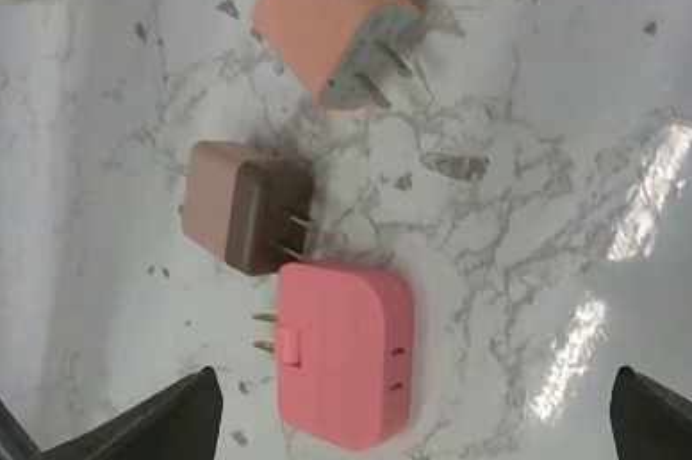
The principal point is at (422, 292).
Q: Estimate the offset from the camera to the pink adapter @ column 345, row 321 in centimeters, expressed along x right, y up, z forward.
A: (-2.7, -1.0, 24.2)
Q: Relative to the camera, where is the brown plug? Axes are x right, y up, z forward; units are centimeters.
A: (-6.3, 3.4, 24.9)
